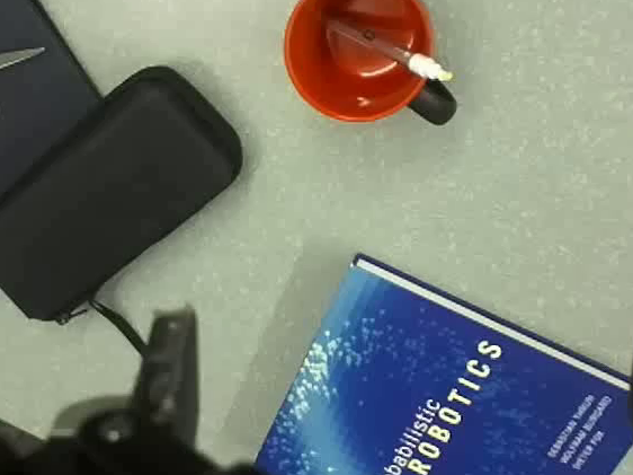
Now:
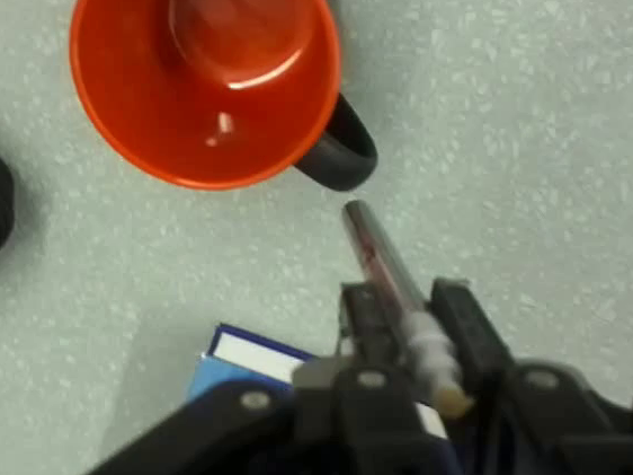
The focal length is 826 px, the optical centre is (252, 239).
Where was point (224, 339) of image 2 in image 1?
[360, 261]
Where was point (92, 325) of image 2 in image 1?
[270, 249]
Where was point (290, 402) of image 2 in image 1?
on the gripper
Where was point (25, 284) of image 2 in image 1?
[230, 217]
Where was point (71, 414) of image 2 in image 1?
[243, 314]
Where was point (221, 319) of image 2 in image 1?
[359, 250]
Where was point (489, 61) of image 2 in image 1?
[550, 90]
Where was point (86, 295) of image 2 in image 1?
[270, 227]
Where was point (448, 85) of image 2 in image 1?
[524, 103]
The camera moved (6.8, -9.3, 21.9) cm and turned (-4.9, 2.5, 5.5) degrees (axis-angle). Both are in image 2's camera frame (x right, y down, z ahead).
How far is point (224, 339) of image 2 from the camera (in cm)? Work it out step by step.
Match in image 1: (360, 261)
Lens distortion: small
With the camera's turn undone = (360, 261) rotated by (4.9, -2.5, -5.5) degrees = (322, 182)
Shift in y = 182 - 339 = -157 px
Pixels from centre = 182 - 239 = -57 px
Depth = (focal length * move down - pixels from centre * move ahead) / shift = (826 * (-9.3) - (-57) * 21.9) / (-157) = (-7681.8 - (-1248.3)) / (-157) = -6433.5 / (-157) = 41.0 cm
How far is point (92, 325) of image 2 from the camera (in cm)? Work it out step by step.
Match in image 1: (270, 249)
Lens distortion: small
With the camera's turn undone = (270, 249) rotated by (4.9, -2.5, -5.5) degrees = (231, 178)
Shift in y = 178 - 325 = -147 px
Pixels from centre = 178 - 239 = -61 px
Depth = (focal length * move down - pixels from centre * move ahead) / shift = (826 * (-9.3) - (-61) * 21.9) / (-147) = (-7681.8 - (-1335.9)) / (-147) = -6345.9 / (-147) = 43.2 cm
